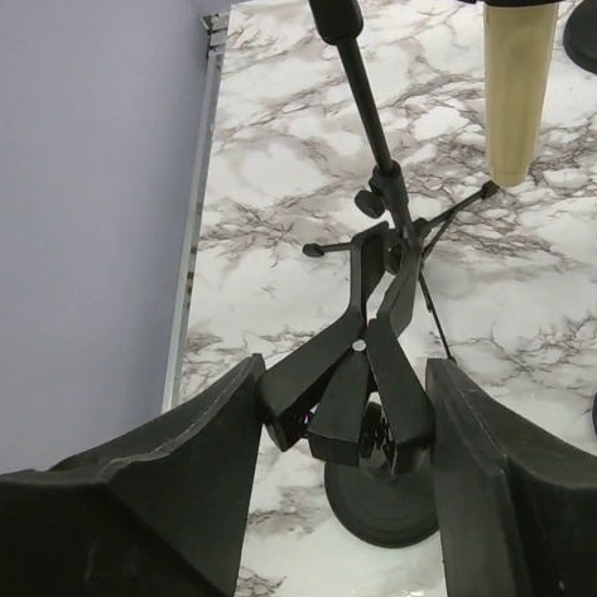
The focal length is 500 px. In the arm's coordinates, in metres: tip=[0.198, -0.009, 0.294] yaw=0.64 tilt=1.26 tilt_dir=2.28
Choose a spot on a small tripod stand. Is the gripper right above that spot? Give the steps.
Small tripod stand: pixel (371, 444)
Spot straight below the gripper: (352, 371)
Error right in the picture ≈ 0.006 m
Error up in the picture ≈ -0.022 m
Picture right, in the arm's axes = (cos(yaw), sin(yaw)) = (cos(0.64), sin(0.64)) = (0.802, 0.597)
Picture up, in the arm's axes = (-sin(yaw), cos(yaw)) = (-0.597, 0.802)
Move = error right × picture right + error up × picture up = 0.006 × (0.802, 0.597) + (-0.022) × (-0.597, 0.802) = (0.018, -0.014) m
New position = tip + move = (0.198, -0.009) + (0.018, -0.014) = (0.216, -0.023) m
Length of the move = √(0.018² + (-0.014)²) = 0.023 m
Lined up (within 0.02 m)? 0.023 ≥ 0.02, so no
